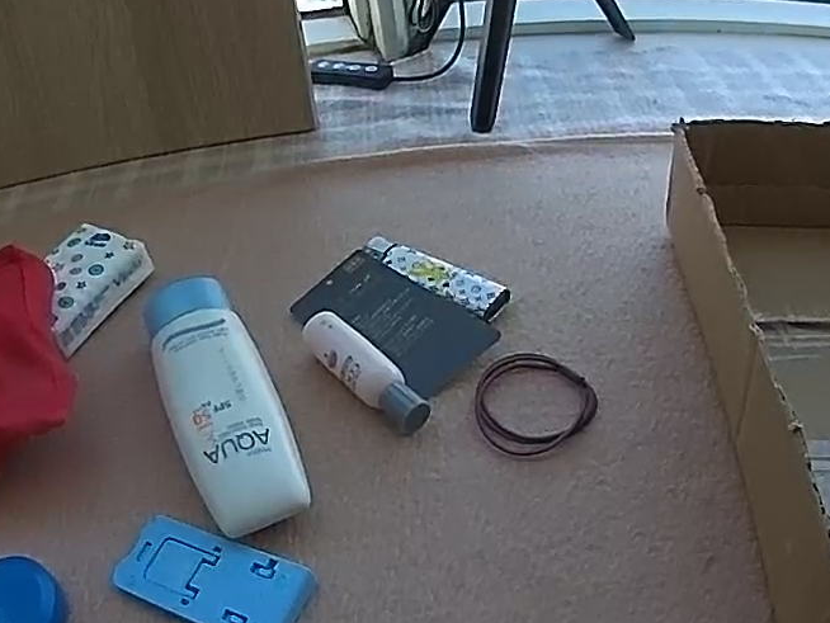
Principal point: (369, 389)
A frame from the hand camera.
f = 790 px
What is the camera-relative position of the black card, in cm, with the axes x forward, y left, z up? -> (36.5, -1.1, 4.8)
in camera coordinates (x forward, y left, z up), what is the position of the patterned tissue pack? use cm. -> (38.9, 14.4, 7.2)
